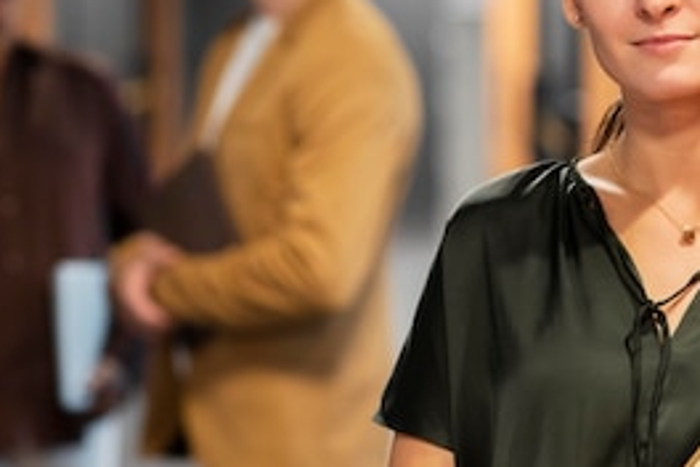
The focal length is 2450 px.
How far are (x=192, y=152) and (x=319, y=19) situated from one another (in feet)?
0.98

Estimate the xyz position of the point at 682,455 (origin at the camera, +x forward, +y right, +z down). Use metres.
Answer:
(1.81, 0.25, 0.16)

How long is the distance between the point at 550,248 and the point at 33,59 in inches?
103

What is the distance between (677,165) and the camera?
1.86 metres

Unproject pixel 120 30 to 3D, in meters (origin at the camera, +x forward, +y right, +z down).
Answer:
(15.77, -1.47, -1.30)

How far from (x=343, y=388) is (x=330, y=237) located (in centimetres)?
29

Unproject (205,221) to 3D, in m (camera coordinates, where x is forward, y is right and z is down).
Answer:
(3.83, -0.23, -0.02)

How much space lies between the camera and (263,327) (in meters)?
3.78

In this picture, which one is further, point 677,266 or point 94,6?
point 94,6

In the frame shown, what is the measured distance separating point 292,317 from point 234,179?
27 cm

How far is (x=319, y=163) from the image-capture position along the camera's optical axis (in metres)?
3.63

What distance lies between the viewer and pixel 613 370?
1.83 meters

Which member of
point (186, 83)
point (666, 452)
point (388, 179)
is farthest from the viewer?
point (186, 83)

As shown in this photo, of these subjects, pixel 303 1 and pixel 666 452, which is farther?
pixel 303 1

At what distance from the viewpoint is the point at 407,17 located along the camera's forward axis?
941 inches

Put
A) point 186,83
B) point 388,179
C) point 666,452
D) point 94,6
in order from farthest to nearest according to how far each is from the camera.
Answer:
point 186,83 > point 94,6 > point 388,179 > point 666,452

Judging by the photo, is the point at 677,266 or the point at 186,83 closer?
the point at 677,266

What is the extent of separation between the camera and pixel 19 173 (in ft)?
14.1

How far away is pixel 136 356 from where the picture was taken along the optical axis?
446 cm

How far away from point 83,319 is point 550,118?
580 cm

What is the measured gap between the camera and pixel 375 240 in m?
3.69

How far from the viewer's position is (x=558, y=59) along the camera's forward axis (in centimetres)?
910

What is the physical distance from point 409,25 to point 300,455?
2043 cm
